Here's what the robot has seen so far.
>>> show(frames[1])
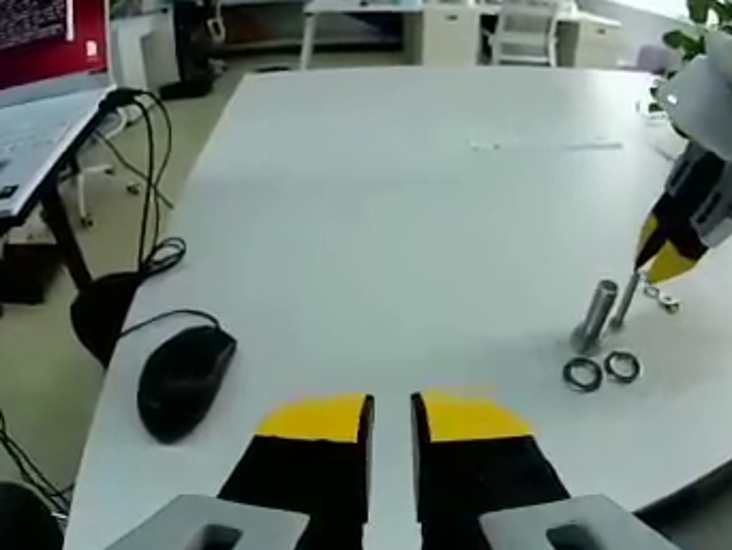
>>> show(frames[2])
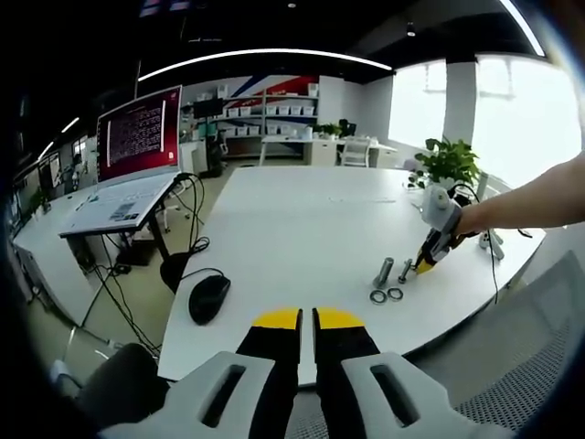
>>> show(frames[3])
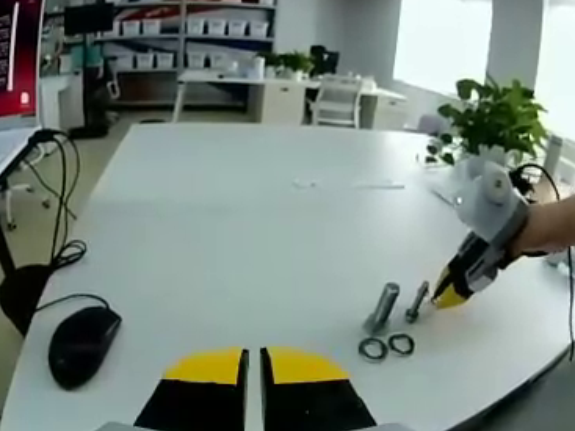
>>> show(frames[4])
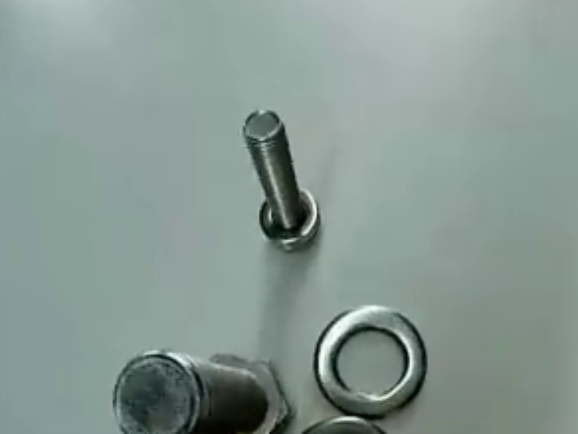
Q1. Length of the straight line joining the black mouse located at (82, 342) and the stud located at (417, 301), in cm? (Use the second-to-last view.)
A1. Approx. 39.0 centimetres.

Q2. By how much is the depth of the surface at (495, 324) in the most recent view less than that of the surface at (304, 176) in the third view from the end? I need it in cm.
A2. 90.4 centimetres.

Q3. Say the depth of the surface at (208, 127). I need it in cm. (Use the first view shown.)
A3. Approx. 296.2 centimetres.

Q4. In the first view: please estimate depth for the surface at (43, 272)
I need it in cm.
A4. Approx. 178.2 centimetres.

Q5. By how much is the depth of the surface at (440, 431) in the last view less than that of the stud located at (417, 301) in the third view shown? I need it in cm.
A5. 28.1 centimetres.

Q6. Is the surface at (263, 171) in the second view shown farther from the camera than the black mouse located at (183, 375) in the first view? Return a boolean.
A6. True

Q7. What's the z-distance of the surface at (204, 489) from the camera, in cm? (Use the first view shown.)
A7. Approx. 27.9 centimetres.

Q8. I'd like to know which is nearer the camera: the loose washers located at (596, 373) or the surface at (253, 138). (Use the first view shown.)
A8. The loose washers located at (596, 373).

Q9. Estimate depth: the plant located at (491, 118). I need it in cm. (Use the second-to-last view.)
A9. Approx. 89.8 centimetres.

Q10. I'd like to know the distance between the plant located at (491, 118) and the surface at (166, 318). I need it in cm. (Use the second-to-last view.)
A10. Approx. 106.1 centimetres.

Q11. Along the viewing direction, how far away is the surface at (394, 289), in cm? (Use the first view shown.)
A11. Approx. 44.2 centimetres.

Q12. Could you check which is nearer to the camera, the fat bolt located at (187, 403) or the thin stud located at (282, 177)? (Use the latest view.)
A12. The fat bolt.

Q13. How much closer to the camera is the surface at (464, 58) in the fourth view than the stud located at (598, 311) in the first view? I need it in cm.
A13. 16.0 centimetres.

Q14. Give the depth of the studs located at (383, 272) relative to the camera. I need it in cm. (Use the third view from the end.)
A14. Approx. 35.0 centimetres.

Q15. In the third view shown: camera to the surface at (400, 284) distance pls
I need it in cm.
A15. Approx. 47.2 centimetres.

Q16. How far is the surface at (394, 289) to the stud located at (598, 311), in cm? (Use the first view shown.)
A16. Approx. 19.2 centimetres.

